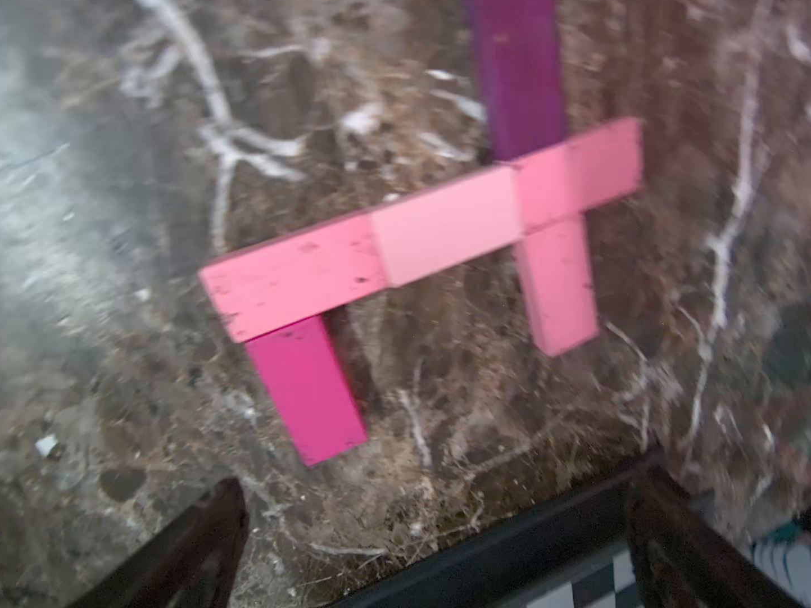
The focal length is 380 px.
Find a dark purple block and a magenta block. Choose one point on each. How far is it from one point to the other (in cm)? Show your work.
Dark purple block: at (518, 57), depth ~ 14.1 cm
Magenta block: at (307, 390), depth ~ 15.6 cm
Offset in the image plane ~ 14.6 cm
Depth offset = 15.6 - 14.1 = 1.5 cm
Straight-line distance = sqrt(offset in the image plane**2 + depth offset**2) = sqrt(14.6**2 + 1.5**2) = 14.7 cm
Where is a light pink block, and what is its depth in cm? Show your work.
Position in the image: (558, 283)
Opposite edges: (547, 226), (570, 349)
Size in the image = sqrt((570 - 547)**2 + (349 - 226)**2) = 125 px
True size ~ 6.0 cm
Depth = focal length * true size / size in the image = 380 * 6.0 / 125 = 18.2 cm
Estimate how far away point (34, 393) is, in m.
0.139
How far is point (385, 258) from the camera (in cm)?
14.9
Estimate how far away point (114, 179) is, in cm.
12.7
